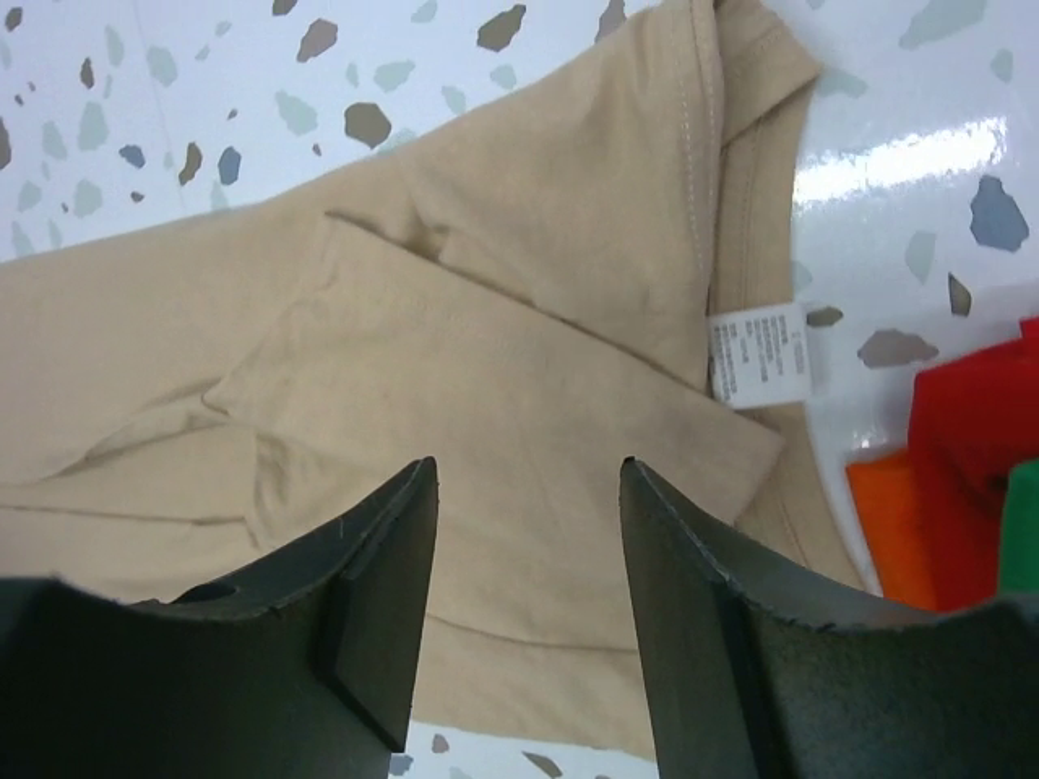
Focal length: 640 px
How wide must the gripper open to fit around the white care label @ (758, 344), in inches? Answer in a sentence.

In reality, the white care label @ (758, 344) is 1.2 inches wide.

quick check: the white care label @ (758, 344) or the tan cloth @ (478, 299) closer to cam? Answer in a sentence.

Measured from the camera, the closer of the white care label @ (758, 344) and the tan cloth @ (478, 299) is the white care label.

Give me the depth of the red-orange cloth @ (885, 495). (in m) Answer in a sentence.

The z-distance from the camera to the red-orange cloth @ (885, 495) is 0.188 meters.

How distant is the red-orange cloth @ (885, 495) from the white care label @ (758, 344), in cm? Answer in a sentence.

The red-orange cloth @ (885, 495) lies at a distance from the white care label @ (758, 344) of about 5.9 centimeters.

